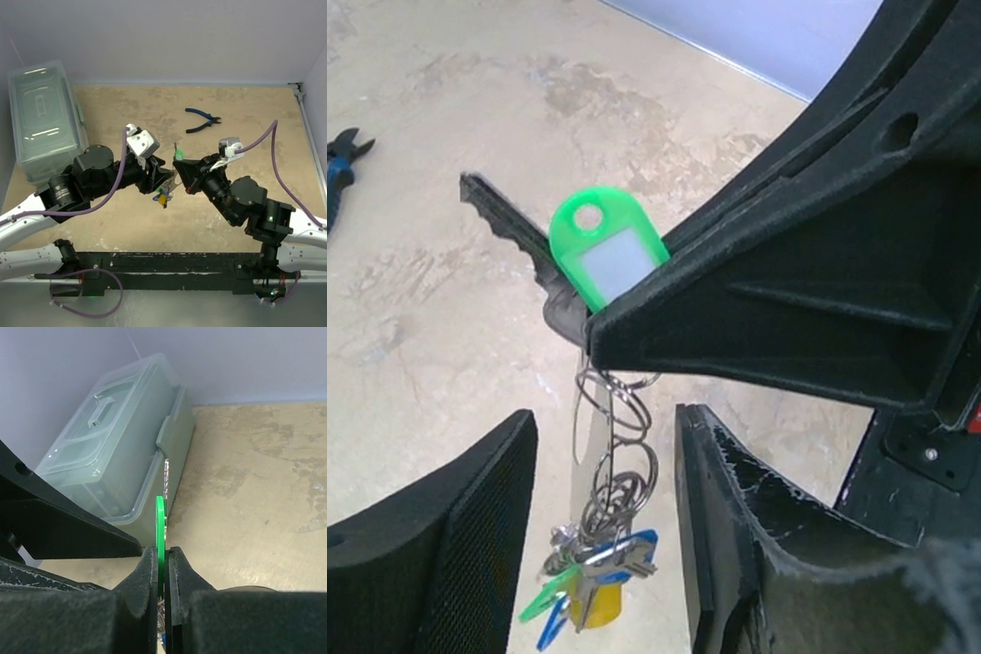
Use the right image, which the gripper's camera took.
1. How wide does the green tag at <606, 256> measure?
~2.3 cm
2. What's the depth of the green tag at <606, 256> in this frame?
~14.0 cm
